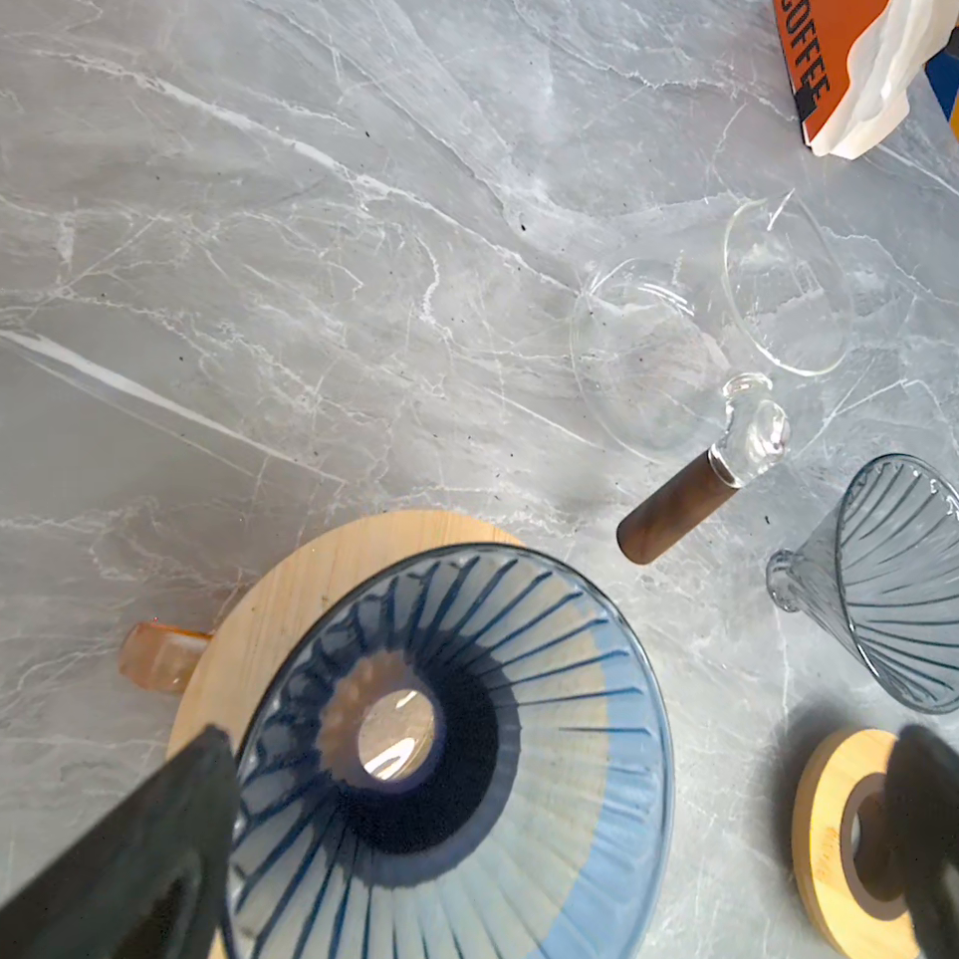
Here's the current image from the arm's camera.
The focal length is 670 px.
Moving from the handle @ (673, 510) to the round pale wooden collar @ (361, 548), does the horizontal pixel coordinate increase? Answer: no
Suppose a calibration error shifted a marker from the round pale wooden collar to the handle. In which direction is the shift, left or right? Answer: right
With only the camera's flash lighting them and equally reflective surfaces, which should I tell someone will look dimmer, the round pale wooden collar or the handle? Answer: the handle
